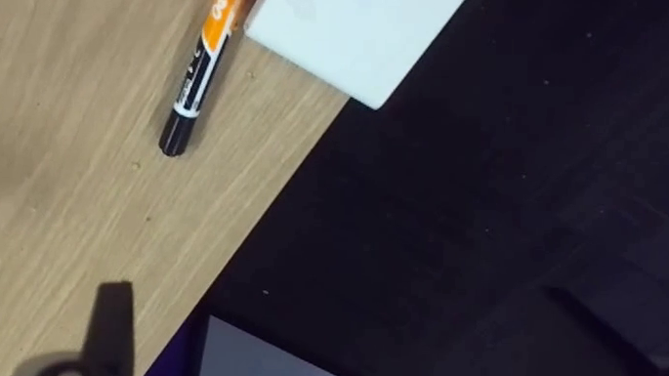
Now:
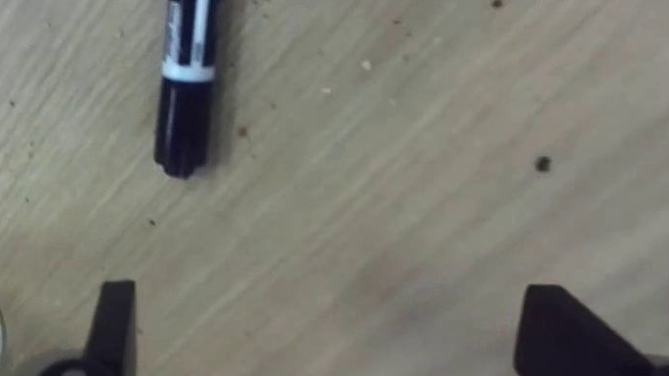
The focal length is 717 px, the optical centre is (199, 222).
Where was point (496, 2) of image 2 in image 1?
out of view
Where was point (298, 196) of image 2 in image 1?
out of view
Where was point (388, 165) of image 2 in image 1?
out of view
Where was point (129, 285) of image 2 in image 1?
on the gripper
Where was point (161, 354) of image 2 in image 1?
out of view
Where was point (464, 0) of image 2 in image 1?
out of view
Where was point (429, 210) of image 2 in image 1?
out of view
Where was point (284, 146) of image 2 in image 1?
out of view
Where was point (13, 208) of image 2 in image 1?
out of view
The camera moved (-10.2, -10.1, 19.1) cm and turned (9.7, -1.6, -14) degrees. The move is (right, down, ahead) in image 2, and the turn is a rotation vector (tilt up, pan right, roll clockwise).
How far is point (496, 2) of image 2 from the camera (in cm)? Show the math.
Match in image 1: out of view, so can't triangulate
Depth ≈ 20.0 cm
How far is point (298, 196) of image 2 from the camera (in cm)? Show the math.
Match in image 1: out of view, so can't triangulate
Depth ≈ 23.4 cm
